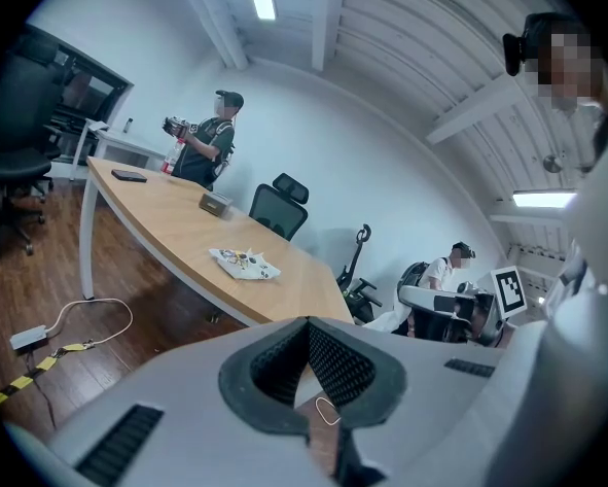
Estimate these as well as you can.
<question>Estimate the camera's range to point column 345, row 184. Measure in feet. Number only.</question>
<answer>5.8</answer>
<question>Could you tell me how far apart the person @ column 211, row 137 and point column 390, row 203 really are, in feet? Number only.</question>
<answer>6.7</answer>
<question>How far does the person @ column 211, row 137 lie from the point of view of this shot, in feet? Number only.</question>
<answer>3.3</answer>
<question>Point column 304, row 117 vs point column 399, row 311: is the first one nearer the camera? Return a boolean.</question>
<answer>False</answer>
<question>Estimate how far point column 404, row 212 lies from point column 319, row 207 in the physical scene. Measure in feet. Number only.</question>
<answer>3.7</answer>
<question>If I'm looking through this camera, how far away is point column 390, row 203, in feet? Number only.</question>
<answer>5.9</answer>
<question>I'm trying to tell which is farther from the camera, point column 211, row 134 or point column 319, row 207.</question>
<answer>point column 319, row 207</answer>
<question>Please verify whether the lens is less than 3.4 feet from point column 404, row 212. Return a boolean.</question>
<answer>False</answer>
